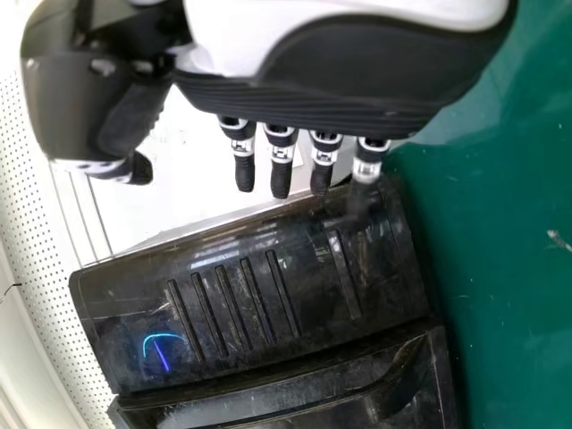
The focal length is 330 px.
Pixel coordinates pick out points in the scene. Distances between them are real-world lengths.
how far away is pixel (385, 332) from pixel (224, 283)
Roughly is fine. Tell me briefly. Pixel (224, 283) and pixel (385, 332) sit about 12 centimeters from each other.
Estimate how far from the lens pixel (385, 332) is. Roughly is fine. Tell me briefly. The photo places pixel (385, 332) at a depth of 24 centimeters.
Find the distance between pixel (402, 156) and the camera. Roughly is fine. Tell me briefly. The camera sees pixel (402, 156) at a depth of 24 centimeters.
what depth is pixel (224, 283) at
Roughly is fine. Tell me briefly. The depth of pixel (224, 283) is 23 centimeters.
